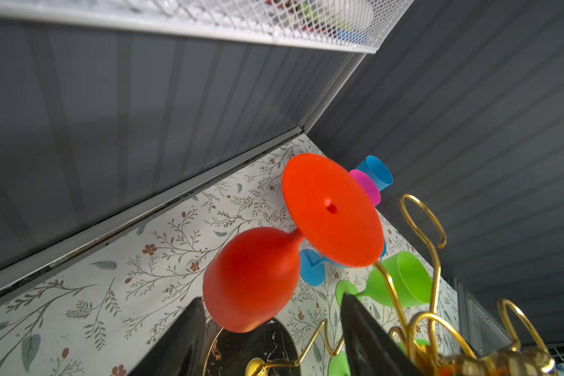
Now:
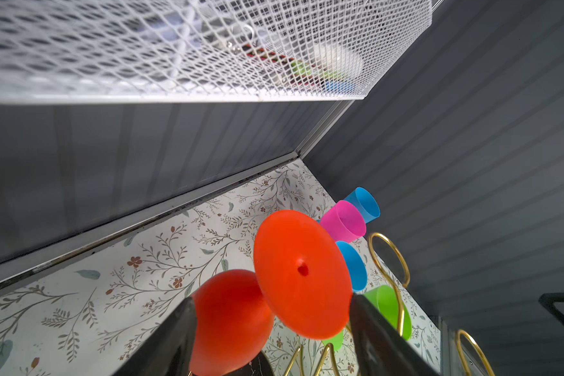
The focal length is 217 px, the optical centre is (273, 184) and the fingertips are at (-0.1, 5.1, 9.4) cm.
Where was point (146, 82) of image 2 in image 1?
out of view
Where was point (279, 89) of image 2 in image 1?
[293, 29]
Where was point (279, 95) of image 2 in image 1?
[294, 36]
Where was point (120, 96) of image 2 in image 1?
[110, 15]
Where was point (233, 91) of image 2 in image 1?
[244, 25]
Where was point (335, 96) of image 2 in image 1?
[349, 45]
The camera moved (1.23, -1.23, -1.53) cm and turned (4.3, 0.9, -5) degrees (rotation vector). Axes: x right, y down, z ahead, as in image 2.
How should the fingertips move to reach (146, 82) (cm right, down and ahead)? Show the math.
Same point in image 1: out of view, so can't triangulate
Depth by eye ≈ 7.8 cm
Right of the camera ≈ -4.6 cm
Down from the camera ≈ -3.4 cm
Offset = (right, down, depth) - fingertips = (-4.6, -3.4, 7.8) - (-0.1, 5.1, 9.4) = (-4.5, -8.5, -1.6) cm
Would the fingertips close on that exact spot? no
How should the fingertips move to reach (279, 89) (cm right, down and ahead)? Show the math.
Same point in image 1: (293, 29)
Lens distortion: small
Corrected for the turn = (293, 29) rotated by (-4.3, -0.9, 5) degrees = (301, 55)
Shift in y = 55 - 89 = -34 px
Pixels from centre = 55 - 184 = -129 px
Depth = (focal length * move down - pixels from centre * move ahead) / shift = (217 * (-1.23) - (-129) * (-1.53)) / (-34) = (-266.91 - 197.37) / (-34) = -464.28 / (-34) = 13.7 cm
Right of the camera ≈ 0.4 cm
Down from the camera ≈ -5.6 cm
Offset = (right, down, depth) - fingertips = (0.4, -5.6, 13.7) - (-0.1, 5.1, 9.4) = (0.5, -10.7, 4.3) cm
Would the fingertips close on that exact spot? no
